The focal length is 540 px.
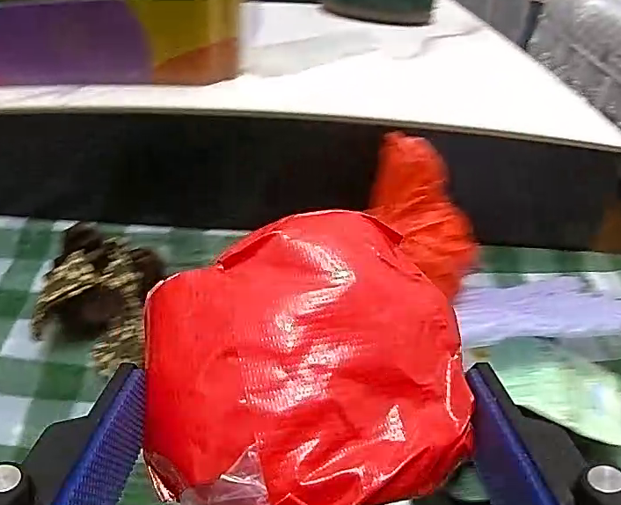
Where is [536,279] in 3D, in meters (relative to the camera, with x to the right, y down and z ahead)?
(0.168, 0.021, 0.378)

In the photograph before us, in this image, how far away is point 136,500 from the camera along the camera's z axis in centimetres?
22.2

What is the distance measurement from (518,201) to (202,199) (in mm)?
227

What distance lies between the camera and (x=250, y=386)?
10.2cm

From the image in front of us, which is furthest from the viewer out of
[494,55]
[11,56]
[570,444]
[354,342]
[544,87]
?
[494,55]

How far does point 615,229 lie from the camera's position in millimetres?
1047

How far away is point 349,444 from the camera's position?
0.098 metres

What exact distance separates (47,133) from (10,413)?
192mm

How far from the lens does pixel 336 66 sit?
0.421 metres

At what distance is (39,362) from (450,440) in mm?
257

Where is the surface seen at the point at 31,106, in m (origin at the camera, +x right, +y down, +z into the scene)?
(-0.192, -0.099, 0.328)

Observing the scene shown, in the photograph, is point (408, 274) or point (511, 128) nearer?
point (408, 274)

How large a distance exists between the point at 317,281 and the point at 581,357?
0.873 ft

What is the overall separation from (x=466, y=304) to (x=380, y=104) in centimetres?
14.9

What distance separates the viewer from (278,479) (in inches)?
3.66

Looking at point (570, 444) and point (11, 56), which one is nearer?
point (570, 444)

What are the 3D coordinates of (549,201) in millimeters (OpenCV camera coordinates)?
(178, -37, 375)

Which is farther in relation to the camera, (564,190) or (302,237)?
(564,190)

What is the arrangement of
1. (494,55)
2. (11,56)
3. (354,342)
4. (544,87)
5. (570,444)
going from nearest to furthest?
(570,444) < (354,342) < (11,56) < (544,87) < (494,55)

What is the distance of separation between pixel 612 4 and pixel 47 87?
141.3cm

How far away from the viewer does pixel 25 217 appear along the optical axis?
37.6 cm

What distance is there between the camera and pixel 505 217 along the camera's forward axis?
1.252ft

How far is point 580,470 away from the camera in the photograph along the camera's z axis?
0.077 meters
